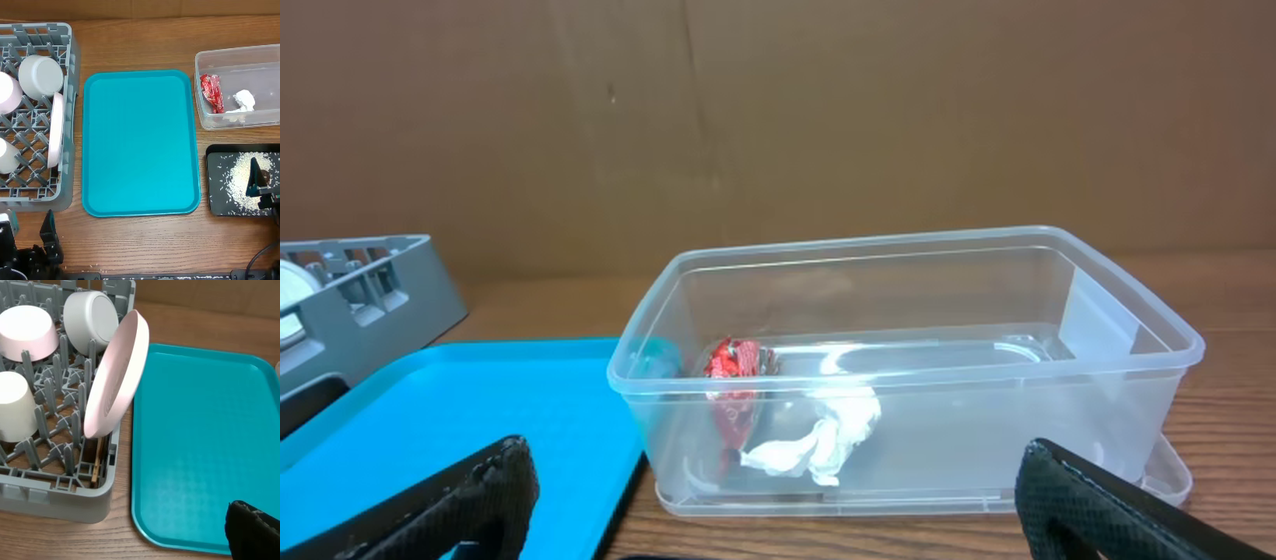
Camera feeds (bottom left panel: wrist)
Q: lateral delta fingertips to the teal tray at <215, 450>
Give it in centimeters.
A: right by 18.8 centimeters
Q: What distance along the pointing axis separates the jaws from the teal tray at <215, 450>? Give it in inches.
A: approx. 11.7 inches
